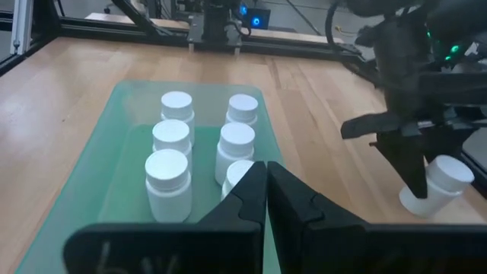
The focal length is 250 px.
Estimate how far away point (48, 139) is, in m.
0.308
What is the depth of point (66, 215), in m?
0.182
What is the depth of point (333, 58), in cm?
62.5
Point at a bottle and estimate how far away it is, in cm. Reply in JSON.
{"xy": [440, 183], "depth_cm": 26.0}
